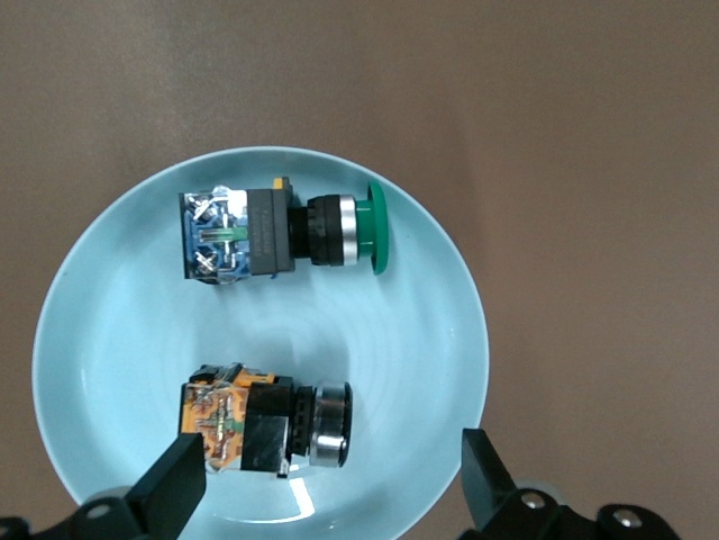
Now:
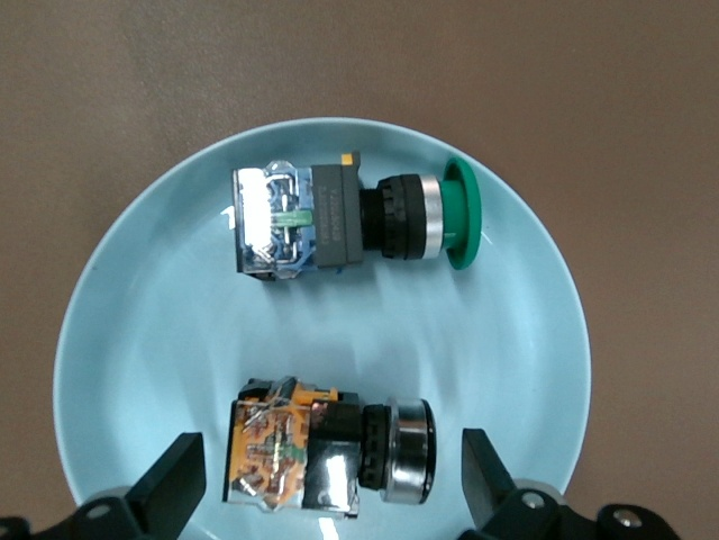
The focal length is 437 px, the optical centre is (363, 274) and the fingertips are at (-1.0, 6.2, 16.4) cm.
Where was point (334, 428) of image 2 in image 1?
[267, 406]
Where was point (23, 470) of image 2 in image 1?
[7, 442]
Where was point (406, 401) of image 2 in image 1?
[331, 383]
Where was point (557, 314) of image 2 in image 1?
[463, 312]
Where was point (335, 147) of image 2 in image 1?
[272, 170]
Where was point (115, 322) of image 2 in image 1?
[85, 318]
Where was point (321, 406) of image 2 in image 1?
[258, 388]
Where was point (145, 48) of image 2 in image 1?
[107, 79]
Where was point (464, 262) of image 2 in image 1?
[377, 269]
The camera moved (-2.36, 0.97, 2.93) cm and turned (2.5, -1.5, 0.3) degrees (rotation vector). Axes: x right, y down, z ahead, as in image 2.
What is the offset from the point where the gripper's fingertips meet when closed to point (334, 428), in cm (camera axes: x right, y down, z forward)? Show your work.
In image 1: (267, 406)
Lens distortion: small
With the camera's turn undone = (267, 406) rotated by (-2.5, 1.5, -0.3) degrees = (278, 427)
Shift in x = 278 − 334 = -56 px
Pixels from centre = 278 − 363 = -85 px
Depth = (focal length × move right − pixels from centre × move ahead) ÷ shift = (437 × (-2.36) − (-85) × 2.93) ÷ (-56) = (-1031.32 − (-249.05)) ÷ (-56) = -782.27 ÷ (-56) = 14.0 cm
Right of the camera = (x − centre x) × depth ÷ focal length = (334 − 363) × 14.0 ÷ 437 = -0.9 cm
Down from the camera = (y − centre y) × depth ÷ focal length = (428 − 274) × 14.0 ÷ 437 = 4.9 cm
From the fingertips = (right, down, depth) − fingertips = (-0.9, 4.9, 14.0) − (-1.0, 6.2, 16.4) = (0.1, -1.3, -2.4) cm
Between the fingers? maybe
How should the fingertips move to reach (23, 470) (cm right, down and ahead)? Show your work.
In image 1: (7, 442)
Lens distortion: small
With the camera's turn undone = (7, 442) rotated by (-2.5, 1.5, -0.3) degrees = (20, 462)
Shift in y = 462 − 470 = -8 px, too small to triangulate
Depth ≈ 15.6 cm
Right of the camera ≈ -12.3 cm
Down from the camera ≈ 7.1 cm
From the fingertips = (right, down, depth) − fingertips = (-12.3, 7.1, 15.6) − (-1.0, 6.2, 16.4) = (-11.3, 0.9, -0.8) cm
Between the fingers? no
